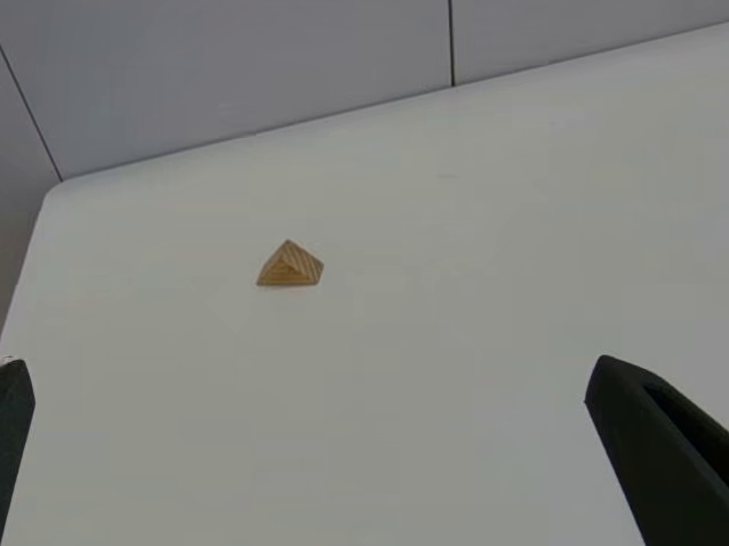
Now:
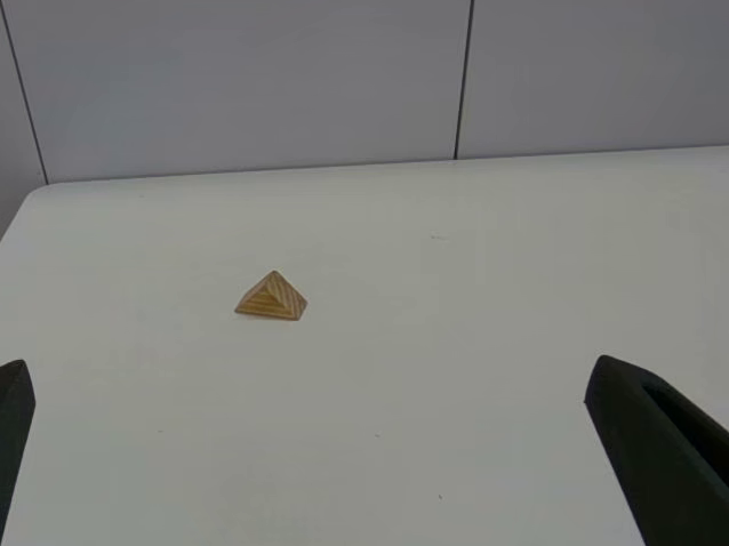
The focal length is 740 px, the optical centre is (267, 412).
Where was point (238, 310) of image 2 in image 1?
[259, 282]
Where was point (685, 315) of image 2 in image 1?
[695, 219]
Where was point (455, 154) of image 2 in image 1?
[453, 80]
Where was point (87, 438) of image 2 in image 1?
[138, 430]
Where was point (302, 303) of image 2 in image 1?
[318, 266]
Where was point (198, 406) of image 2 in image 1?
[234, 384]
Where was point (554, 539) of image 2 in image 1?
[578, 466]
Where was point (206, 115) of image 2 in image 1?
[199, 88]
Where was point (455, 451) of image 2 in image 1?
[478, 394]
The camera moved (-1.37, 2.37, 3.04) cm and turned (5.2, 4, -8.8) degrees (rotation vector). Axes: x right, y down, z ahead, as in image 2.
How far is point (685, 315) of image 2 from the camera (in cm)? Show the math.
In image 1: (695, 219)
Lens distortion: small
Corrected for the turn = (695, 219) rotated by (-5.2, -4, 8.8) degrees = (641, 355)
Shift in x = 641 - 685 = -44 px
Pixels from centre = 641 - 267 = 374 px
Depth = (focal length × move right - pixels from centre × move ahead) / shift = (740 × (-1.37) - 374 × 3.04) / (-44) = (-1013.8 - 1136.96) / (-44) = -2150.76 / (-44) = 48.9 cm
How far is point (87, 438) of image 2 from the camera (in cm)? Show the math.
In image 1: (138, 430)
Lens distortion: small
Corrected for the turn = (138, 430) rotated by (-5.2, -4, 8.8) degrees = (77, 474)
Shift in y = 474 - 438 = 36 px
Pixels from centre = 474 - 412 = 62 px
Depth = (focal length × move down - pixels from centre × move ahead) / shift = (740 × 2.37 - 62 × 3.04) / 36 = (1753.8 - 188.48) / 36 = 1565.32 / 36 = 43.5 cm
